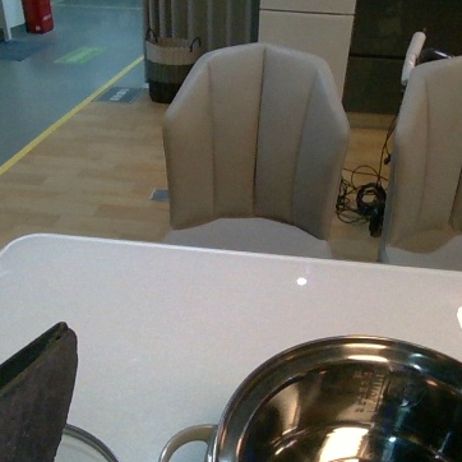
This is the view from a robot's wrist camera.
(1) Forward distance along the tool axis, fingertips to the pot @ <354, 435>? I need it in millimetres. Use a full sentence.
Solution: To be level with the pot @ <354, 435>, the gripper must still advance 199 millimetres.
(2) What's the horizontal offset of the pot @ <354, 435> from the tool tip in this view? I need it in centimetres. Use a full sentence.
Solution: The left/right gap between the gripper fingers and the pot @ <354, 435> measures 8.6 centimetres right.
